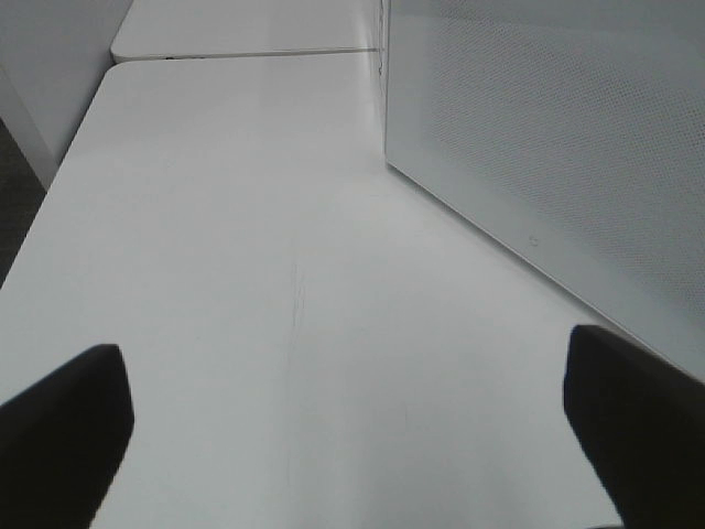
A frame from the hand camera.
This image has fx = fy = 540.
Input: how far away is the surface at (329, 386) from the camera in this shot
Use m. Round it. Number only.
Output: 0.40
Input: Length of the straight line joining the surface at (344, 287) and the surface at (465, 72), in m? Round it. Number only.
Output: 0.19
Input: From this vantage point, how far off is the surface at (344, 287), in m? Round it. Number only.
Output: 0.46
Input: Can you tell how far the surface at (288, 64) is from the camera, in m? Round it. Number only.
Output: 0.70
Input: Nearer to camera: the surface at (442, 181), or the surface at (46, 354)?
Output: surface at (46, 354)
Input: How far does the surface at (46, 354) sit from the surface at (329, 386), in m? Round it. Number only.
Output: 0.22
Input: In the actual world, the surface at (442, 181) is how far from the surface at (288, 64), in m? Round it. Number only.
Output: 0.31
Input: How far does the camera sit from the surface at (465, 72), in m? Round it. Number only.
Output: 0.41
